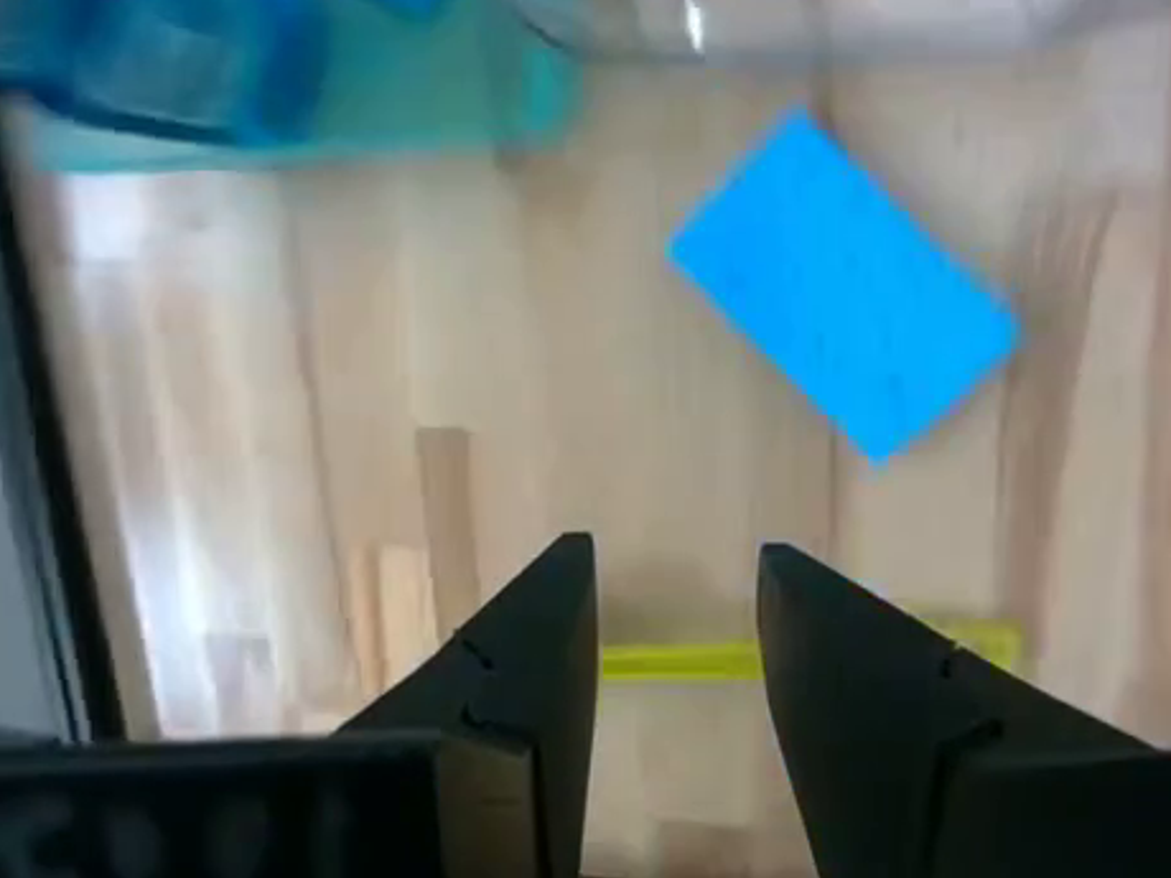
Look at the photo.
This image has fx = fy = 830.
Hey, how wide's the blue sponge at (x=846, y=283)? 0.063 m
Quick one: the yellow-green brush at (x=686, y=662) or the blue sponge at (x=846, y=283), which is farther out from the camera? The yellow-green brush
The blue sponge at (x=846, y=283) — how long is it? 0.106 m
